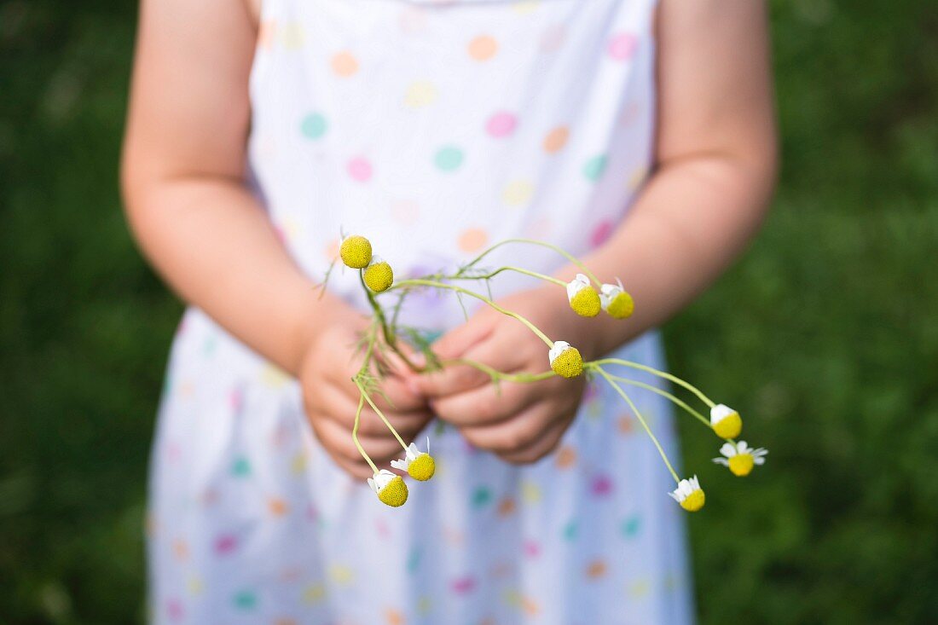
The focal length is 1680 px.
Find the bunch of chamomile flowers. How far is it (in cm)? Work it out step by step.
Location: (554, 355)
Opposite edges: (371, 325), (765, 453)
Apparent size = √((765 − 371)² + (453 − 325)²) = 414 px
True size ≈ 16.0 cm
Distance = focal length × true size ÷ apparent size = 1680 × 16.0 ÷ 414 = 64.9 cm
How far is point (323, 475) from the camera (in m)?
0.95
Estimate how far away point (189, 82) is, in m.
0.85
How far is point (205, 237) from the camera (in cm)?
87.3
